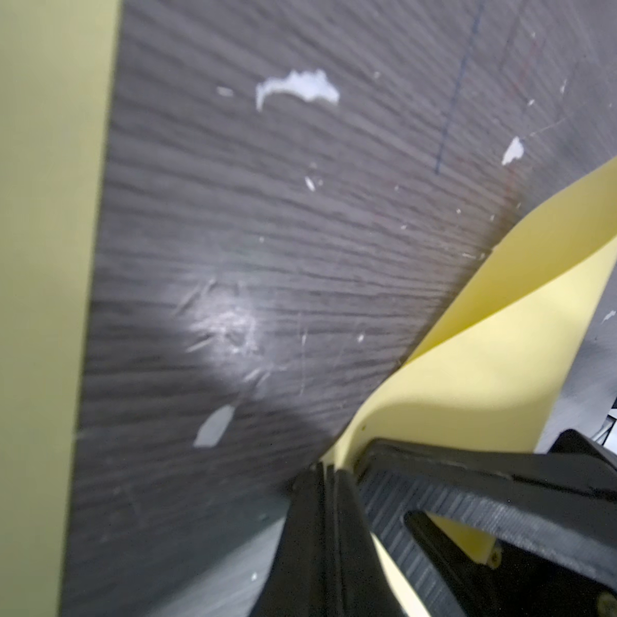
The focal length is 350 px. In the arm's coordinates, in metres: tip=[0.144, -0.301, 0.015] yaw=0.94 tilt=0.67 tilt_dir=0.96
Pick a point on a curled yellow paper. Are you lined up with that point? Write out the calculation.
Curled yellow paper: at (475, 388)
Going straight down, the gripper lands at: (308, 489)
Gap right in the picture ≈ 0.049 m
Gap up in the picture ≈ 0.020 m
Picture right, in the arm's axes = (cos(yaw), sin(yaw)) = (cos(0.94), sin(0.94)) = (0.590, 0.808)
Picture up, in the arm's axes = (-sin(yaw), cos(yaw)) = (-0.808, 0.590)
Move = gap right * picture right + gap up * picture up = 0.049 * (0.590, 0.808) + 0.020 * (-0.808, 0.590) = (0.013, 0.051) m
New position = tip + move = (0.144, -0.301) + (0.013, 0.051) = (0.157, -0.250) m
Distance to move = sqrt(0.013^2 + 0.051^2) = 0.053 m
Lined up (within 0.02 m)? 0.053 >= 0.02, so no
